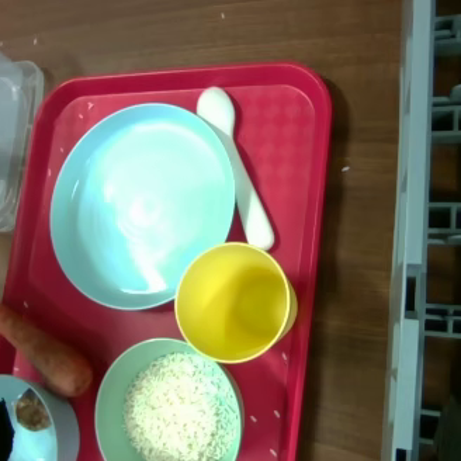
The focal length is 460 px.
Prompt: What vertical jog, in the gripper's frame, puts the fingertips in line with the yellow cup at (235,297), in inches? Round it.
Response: down 4 inches

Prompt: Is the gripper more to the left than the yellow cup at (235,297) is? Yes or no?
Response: yes

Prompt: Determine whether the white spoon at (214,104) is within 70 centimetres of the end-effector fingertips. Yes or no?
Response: yes

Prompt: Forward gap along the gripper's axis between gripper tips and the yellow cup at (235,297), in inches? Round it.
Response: about 9 inches

